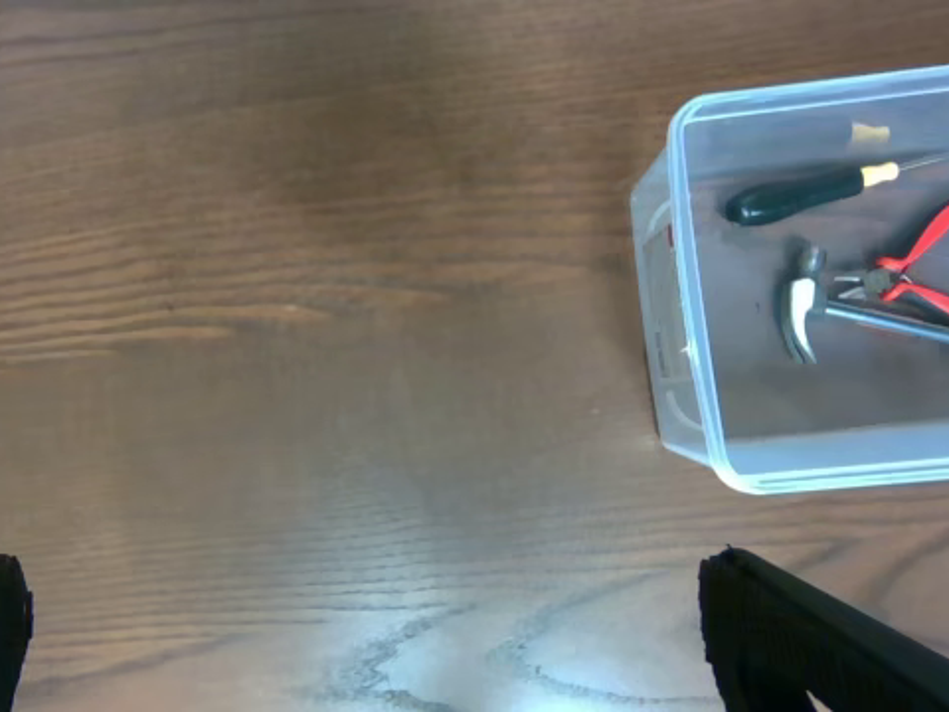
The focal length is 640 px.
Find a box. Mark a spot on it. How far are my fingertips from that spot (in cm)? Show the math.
Where the fingertips would meet: at (384, 584), depth ≈ 9.5 cm
Box: at (892, 414), depth ≈ 38.0 cm
Ahead = object depth - fingertip depth = 38.0 - 9.5 = 28.5 cm
Right of the fingertips ≈ 30.1 cm
Down from the fingertips ≈ 0.0 cm
Total distance = √(ahead² + right² + down²) = √(28.5² + 30.1² + 0.0²) = 41.5 cm
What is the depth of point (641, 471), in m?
0.385
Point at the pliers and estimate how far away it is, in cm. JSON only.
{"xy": [884, 283], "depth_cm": 37.7}
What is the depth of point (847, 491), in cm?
37.9
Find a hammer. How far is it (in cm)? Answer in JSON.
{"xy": [805, 299], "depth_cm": 37.5}
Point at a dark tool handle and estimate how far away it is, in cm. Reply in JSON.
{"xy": [766, 204], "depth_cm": 37.2}
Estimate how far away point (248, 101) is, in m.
0.410
